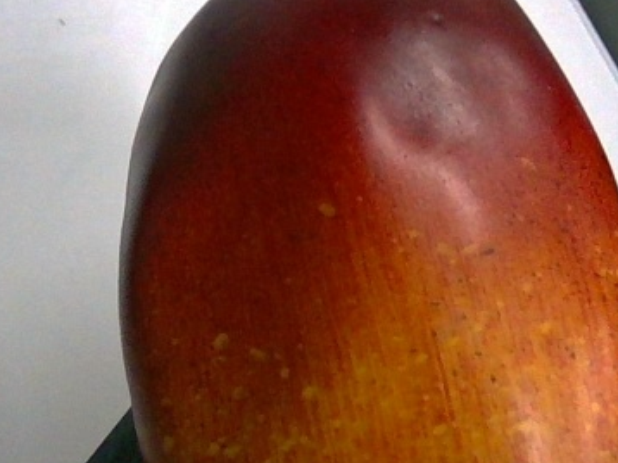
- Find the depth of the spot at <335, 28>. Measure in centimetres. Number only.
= 7.0
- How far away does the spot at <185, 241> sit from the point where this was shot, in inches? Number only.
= 2.6
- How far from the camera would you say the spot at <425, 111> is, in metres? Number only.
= 0.066
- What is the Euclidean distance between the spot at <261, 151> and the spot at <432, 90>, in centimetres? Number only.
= 1.7
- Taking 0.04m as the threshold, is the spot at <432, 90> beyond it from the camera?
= yes
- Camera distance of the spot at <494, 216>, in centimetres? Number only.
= 6.3
